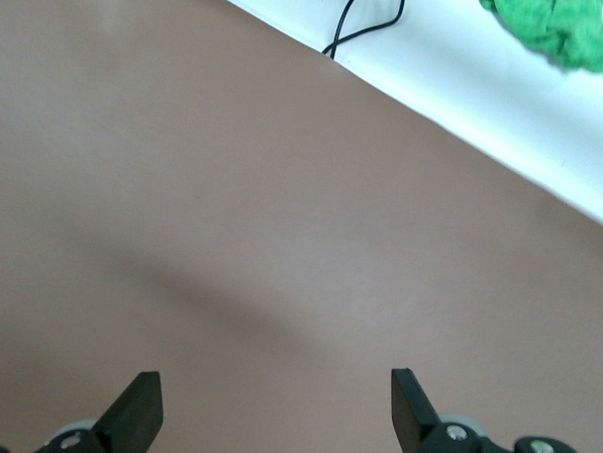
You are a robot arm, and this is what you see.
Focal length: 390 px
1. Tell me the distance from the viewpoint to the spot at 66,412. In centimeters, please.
about 50.9 cm
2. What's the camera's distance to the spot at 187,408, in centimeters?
about 51.7 cm
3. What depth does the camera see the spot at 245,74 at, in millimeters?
about 590 mm
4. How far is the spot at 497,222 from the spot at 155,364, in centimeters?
about 52.5 cm
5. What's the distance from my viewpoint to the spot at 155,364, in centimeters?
about 52.5 cm
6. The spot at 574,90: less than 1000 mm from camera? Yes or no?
yes
